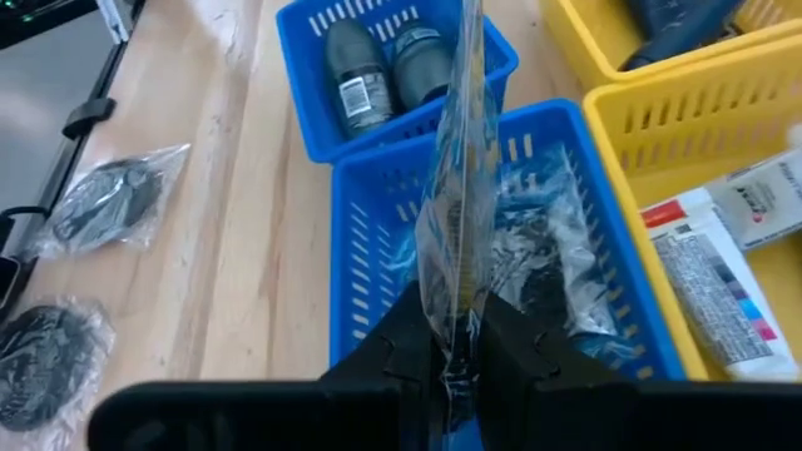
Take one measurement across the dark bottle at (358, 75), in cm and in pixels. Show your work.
Actual size: about 3.4 cm
Opposite edges: (334, 81), (387, 69)
Size in the image = sqrt((387 - 334)^2 + (81 - 69)^2) = 54 px
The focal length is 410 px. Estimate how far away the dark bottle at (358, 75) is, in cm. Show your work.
Distance from the camera = focal length * actual size / size in the image = 410 * 3.4 / 54 = 25.8 cm
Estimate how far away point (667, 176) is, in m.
0.20
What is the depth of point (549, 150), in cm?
18.3
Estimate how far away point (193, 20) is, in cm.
44.3
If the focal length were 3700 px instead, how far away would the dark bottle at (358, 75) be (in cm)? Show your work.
Distance from the camera = focal length * actual size / size in the image = 3700 * 3.4 / 54 = 233.0 cm
